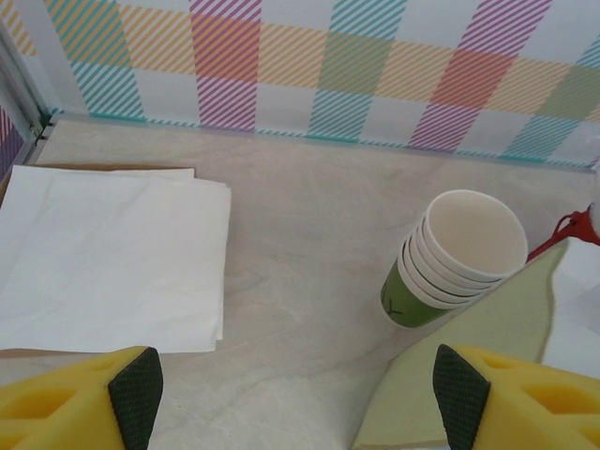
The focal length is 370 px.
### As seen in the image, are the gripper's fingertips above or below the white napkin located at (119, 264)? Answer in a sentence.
The gripper's fingertips appear below the white napkin located at (119, 264) in the image.

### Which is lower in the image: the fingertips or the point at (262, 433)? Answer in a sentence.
The point at (262, 433) is lower in the image.

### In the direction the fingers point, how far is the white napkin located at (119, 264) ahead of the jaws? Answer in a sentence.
Projected onto the approach axis, the distance from the fingertips to the white napkin located at (119, 264) comes to 9.7 inches.

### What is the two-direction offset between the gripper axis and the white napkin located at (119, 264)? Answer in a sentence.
The in-plane displacement from the gripper axis to the white napkin located at (119, 264) amounts to 6.9 inches left and 4.9 inches down.

